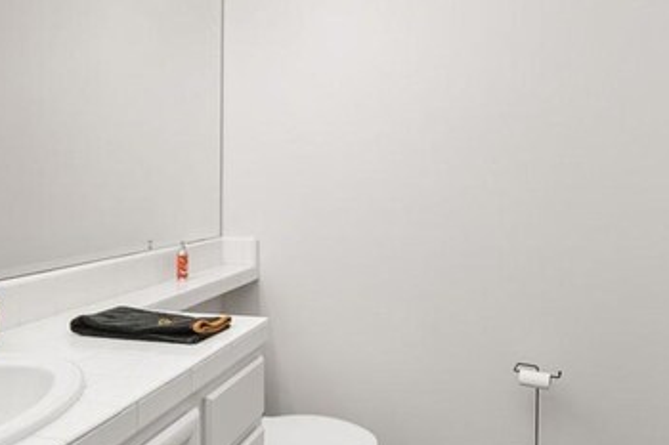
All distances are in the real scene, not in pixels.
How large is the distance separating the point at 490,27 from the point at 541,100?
319 millimetres

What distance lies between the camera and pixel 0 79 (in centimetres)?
152

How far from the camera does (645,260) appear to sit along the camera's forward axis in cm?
197

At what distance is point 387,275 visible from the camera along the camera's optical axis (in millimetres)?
2231

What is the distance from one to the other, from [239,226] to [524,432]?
131 cm

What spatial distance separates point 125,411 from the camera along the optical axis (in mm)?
996

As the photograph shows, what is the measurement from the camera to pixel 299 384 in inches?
92.9

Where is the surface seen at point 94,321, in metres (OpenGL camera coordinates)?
(-0.54, -0.22, -1.42)

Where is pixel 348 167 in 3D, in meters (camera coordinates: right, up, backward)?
(0.06, 0.21, -2.24)

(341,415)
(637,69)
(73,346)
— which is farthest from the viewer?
(341,415)

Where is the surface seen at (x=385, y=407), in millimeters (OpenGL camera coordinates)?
(196, -688, -2263)

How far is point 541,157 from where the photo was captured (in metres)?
2.04

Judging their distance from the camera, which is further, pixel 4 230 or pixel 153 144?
pixel 153 144

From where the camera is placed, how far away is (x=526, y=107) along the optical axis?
6.70 ft

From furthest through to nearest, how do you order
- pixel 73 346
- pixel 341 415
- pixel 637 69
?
pixel 341 415
pixel 637 69
pixel 73 346

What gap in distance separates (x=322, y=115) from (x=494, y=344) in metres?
1.06

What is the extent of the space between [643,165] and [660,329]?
56cm

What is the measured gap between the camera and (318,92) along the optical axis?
2261mm

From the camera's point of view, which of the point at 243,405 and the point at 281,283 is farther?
the point at 281,283

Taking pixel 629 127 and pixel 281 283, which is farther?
pixel 281 283

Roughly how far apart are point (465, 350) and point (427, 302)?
218 mm

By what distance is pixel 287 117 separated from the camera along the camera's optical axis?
2306 millimetres

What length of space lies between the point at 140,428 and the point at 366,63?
155cm
